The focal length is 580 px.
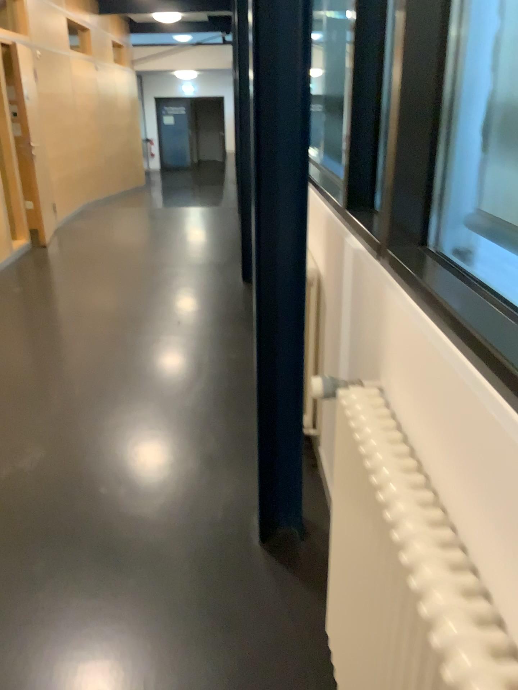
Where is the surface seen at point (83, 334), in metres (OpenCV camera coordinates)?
(-1.19, -0.02, 3.95)

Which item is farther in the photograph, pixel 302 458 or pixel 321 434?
pixel 302 458

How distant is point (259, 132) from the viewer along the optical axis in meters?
1.61

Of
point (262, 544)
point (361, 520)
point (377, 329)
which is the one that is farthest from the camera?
point (262, 544)

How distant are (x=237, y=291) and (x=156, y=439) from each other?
2.15 metres

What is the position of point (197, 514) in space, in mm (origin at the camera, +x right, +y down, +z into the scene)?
(-232, 677, 2205)

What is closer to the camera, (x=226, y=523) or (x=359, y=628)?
(x=359, y=628)

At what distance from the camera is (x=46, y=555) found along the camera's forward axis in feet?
6.65

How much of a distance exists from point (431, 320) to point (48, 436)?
7.24 feet

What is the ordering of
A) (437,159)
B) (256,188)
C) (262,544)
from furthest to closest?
(262,544)
(256,188)
(437,159)

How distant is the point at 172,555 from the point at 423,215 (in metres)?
1.41

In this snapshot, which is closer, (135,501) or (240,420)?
(135,501)

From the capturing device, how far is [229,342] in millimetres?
3764

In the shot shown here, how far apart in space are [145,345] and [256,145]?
2.32 meters

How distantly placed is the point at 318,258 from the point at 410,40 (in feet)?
2.30

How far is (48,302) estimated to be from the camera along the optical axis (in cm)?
461

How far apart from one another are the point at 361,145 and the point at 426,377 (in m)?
1.02

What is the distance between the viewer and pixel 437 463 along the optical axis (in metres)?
1.00

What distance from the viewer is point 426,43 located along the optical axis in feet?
3.97

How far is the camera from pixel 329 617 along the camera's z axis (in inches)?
56.1

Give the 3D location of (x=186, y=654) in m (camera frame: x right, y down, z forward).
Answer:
(-0.20, 0.90, 1.64)

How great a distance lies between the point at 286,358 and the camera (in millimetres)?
1805

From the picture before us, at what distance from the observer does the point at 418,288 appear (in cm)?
115
